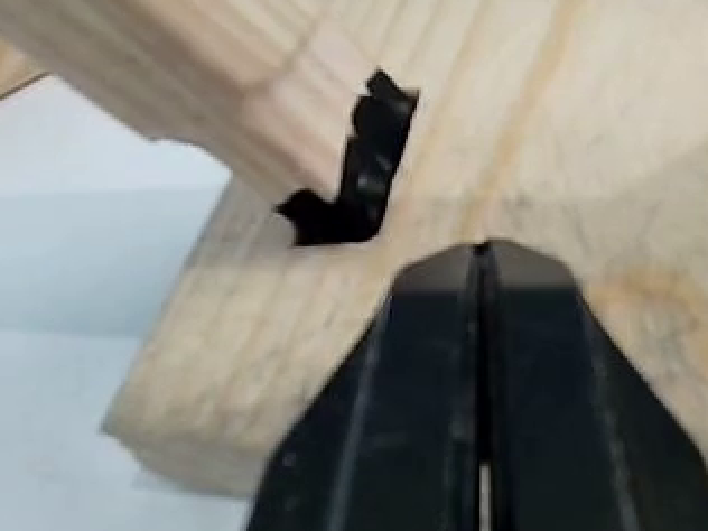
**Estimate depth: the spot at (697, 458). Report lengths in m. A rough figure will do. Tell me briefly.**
The spot at (697, 458) sits 0.06 m from the camera.

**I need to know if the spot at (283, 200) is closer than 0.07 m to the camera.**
no

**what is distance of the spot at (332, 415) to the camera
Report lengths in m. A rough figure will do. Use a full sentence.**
From the lens, the spot at (332, 415) is about 0.07 m away.

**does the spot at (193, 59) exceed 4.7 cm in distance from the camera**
yes

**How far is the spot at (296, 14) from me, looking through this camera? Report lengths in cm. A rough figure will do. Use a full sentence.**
From the lens, the spot at (296, 14) is about 10 cm away.

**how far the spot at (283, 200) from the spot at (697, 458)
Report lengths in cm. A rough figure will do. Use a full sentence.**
The vector from the spot at (283, 200) to the spot at (697, 458) has a length of 7 cm.

